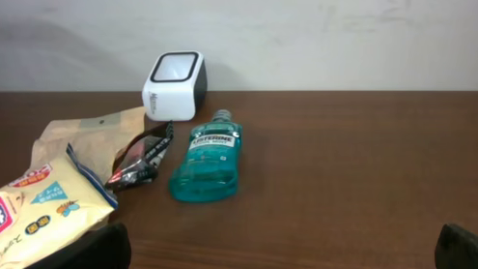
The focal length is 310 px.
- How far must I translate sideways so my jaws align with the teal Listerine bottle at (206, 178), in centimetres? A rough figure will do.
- 8 cm left.
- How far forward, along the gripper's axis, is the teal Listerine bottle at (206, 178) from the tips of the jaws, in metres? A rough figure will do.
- 0.22 m.
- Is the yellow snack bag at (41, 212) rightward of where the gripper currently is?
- No.
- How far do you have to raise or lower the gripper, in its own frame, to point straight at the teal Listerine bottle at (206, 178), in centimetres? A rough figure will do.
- 13 cm down.
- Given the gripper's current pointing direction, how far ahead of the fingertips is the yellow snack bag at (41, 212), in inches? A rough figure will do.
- 6 in.
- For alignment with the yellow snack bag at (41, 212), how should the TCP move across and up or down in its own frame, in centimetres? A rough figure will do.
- 22 cm left, 12 cm down.
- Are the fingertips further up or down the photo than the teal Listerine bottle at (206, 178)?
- Down.
